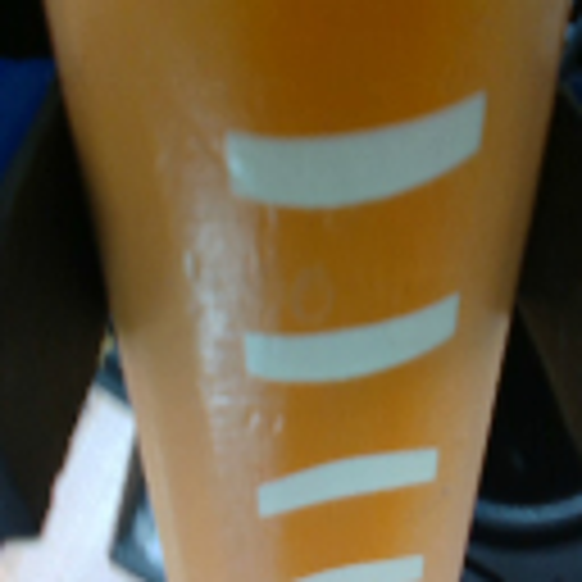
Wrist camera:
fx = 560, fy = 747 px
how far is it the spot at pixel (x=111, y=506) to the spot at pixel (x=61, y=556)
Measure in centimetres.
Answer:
Looks like 4.5 centimetres.
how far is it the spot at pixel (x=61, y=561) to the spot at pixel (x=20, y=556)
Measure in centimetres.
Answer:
Looks like 2.4 centimetres.
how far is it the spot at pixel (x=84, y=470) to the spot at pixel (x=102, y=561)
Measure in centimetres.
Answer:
Looks like 5.5 centimetres.
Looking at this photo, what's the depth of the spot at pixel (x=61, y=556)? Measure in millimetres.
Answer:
I'd say 347 millimetres.
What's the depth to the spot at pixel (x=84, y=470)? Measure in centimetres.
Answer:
Approximately 32.5 centimetres.
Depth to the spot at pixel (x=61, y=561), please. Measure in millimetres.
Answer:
The spot at pixel (x=61, y=561) sits about 349 millimetres away.
